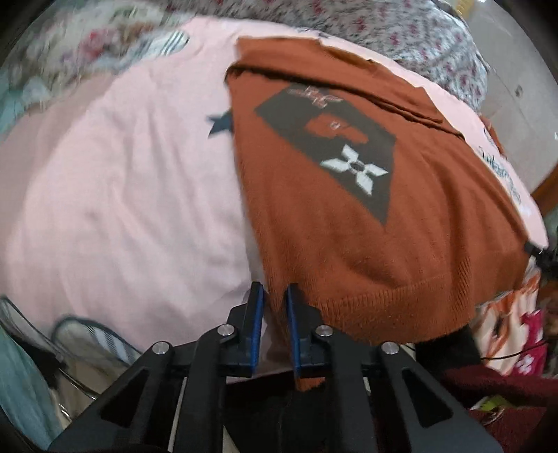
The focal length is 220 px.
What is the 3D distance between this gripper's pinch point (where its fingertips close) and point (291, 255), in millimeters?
24

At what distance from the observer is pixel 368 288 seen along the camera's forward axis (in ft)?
0.45

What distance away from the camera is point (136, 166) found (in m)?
0.15

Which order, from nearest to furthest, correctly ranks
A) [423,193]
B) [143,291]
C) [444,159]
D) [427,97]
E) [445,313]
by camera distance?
[143,291] → [445,313] → [423,193] → [444,159] → [427,97]

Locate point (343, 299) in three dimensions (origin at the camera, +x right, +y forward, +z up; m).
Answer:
(0.045, 0.130, -0.043)

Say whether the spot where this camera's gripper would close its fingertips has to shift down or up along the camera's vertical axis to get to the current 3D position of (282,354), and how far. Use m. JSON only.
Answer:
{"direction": "down", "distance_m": 0.043}

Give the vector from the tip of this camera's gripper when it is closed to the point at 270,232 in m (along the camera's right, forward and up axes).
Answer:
(-0.003, 0.011, 0.035)

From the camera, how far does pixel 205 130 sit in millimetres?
183

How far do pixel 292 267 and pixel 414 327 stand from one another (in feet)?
0.38

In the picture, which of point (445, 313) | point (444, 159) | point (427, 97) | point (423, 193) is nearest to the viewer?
point (445, 313)

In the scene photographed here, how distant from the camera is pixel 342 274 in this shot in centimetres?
13.8

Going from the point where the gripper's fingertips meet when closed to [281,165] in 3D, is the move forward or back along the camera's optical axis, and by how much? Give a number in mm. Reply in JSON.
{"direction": "forward", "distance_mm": 34}

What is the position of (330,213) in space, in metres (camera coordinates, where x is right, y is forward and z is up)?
(0.041, 0.152, 0.015)

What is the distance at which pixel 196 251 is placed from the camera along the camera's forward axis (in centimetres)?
13.5

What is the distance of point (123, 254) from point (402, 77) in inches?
29.07

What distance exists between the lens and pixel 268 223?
144mm

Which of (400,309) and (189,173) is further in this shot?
(189,173)

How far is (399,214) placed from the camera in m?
0.17

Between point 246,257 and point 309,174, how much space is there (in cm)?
8.1

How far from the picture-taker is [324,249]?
141 mm

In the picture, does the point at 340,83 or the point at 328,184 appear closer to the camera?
the point at 328,184

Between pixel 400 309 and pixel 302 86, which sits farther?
pixel 302 86

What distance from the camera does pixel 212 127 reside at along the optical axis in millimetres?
188

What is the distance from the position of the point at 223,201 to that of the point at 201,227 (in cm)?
2.6

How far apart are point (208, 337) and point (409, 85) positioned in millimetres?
645

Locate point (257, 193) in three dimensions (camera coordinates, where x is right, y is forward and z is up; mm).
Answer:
(-12, 152, 29)

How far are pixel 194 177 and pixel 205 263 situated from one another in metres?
0.07
